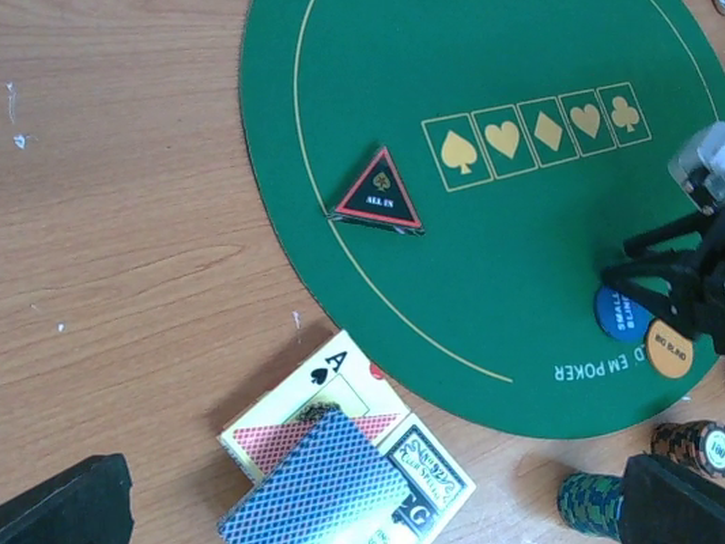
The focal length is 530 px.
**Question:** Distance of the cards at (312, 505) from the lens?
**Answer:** 0.271 meters.

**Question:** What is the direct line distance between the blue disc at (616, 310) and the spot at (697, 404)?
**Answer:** 0.111 meters.

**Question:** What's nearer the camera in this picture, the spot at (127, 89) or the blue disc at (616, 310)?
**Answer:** The spot at (127, 89).

